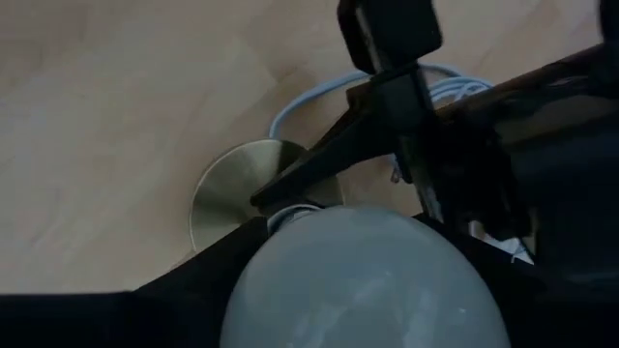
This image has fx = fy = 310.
(1) What's the range from the camera to pixel [149, 43]?
Solution: 18.4 centimeters.
(2) Depth of pixel [352, 104] from the viewer?
Solution: 15.6 centimeters.
(3) Could you estimate how far pixel [272, 76] is from the camera?
Solution: 20.6 centimeters.
(4) What's the camera's distance to pixel [365, 328]?
Solution: 6.3 centimeters.
(5) What's the range from the camera to pixel [364, 193]?
Solution: 22.8 centimeters.
